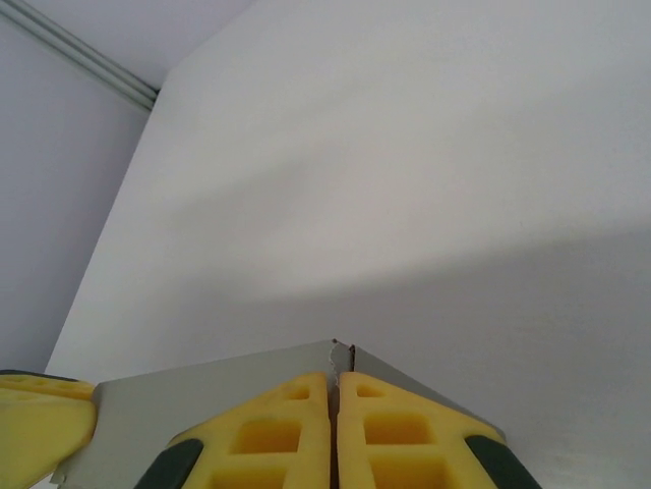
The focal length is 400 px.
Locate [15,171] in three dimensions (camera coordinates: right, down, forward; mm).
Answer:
(-452, -104, 569)

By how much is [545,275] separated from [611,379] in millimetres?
47

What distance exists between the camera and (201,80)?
1.898ft

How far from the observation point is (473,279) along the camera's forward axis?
19.2 cm

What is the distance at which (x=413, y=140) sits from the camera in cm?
25.6

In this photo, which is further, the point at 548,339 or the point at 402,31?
the point at 402,31

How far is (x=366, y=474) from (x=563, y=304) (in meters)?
0.142

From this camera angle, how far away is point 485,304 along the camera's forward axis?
18.4 cm

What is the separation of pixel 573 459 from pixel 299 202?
227mm

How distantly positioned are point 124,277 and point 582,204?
46.2cm

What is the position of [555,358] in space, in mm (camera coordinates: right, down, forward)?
(91, 46, 157)

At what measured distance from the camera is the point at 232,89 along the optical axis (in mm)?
490

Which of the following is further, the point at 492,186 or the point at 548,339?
the point at 492,186

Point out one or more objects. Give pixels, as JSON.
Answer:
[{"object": "box", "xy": [172, 401]}]

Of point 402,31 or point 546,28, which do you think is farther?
point 402,31

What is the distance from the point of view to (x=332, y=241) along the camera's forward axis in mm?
266

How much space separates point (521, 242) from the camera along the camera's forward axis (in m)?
0.185

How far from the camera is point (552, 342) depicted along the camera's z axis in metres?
0.160
